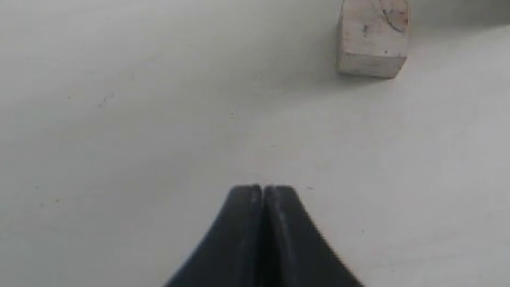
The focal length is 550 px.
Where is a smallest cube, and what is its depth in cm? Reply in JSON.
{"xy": [372, 43], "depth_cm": 33.6}
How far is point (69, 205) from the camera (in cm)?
35.1
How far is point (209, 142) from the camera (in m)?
0.360
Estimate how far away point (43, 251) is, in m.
0.342
